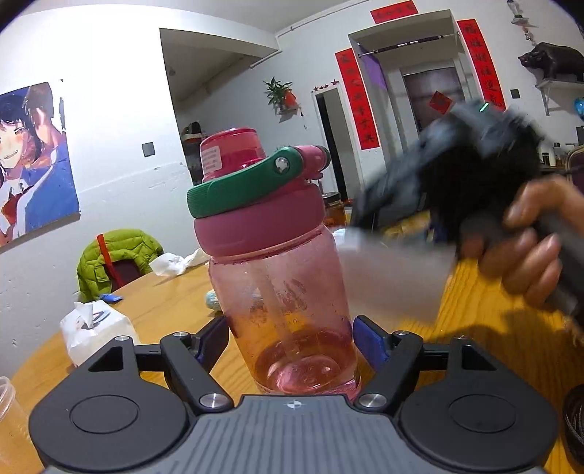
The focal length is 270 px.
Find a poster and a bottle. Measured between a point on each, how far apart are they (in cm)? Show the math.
Poster: pixel (345, 58), depth ≈ 229.1 cm
Bottle: pixel (256, 209), depth ≈ 9.9 cm
Offset across the image ≈ 205.8 cm
Depth offset = 229.1 − 9.9 = 219.2 cm
Distance = √(offset across the image² + depth offset²) = √(205.8² + 219.2²) = 300.7 cm
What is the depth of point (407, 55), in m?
2.600
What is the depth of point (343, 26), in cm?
212.9
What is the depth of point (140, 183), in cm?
166.5
